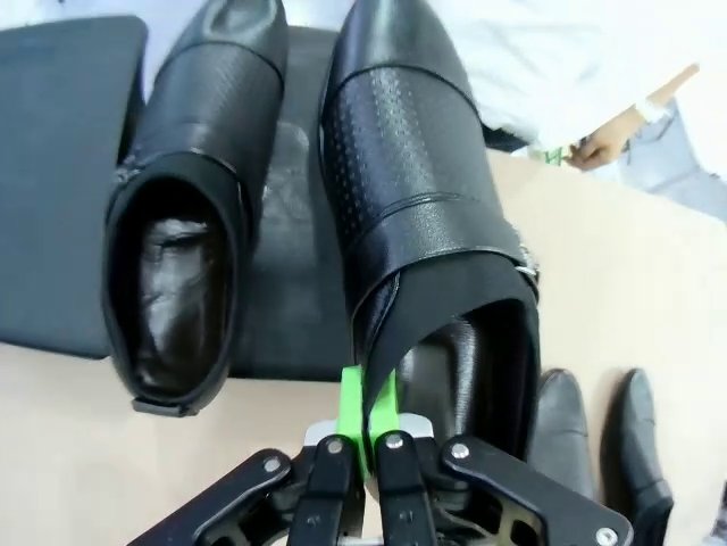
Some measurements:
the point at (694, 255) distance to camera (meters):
0.508
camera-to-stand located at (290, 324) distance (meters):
0.272
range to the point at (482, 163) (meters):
0.151
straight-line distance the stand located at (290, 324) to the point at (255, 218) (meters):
0.095
